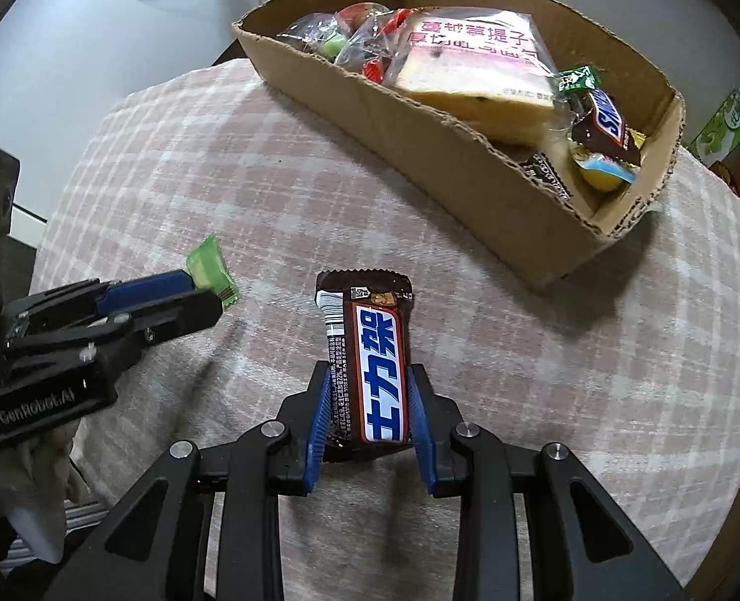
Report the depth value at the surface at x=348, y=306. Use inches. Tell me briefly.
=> Roughly 4.6 in.
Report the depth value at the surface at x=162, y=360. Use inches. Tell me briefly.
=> Roughly 5.8 in.
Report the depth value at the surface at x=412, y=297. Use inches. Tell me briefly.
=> Roughly 5.0 in.
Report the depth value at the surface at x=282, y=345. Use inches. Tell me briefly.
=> Roughly 5.5 in.
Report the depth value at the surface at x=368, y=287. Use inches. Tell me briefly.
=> Roughly 4.7 in.
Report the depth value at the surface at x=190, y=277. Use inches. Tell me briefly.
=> Roughly 6.0 in.
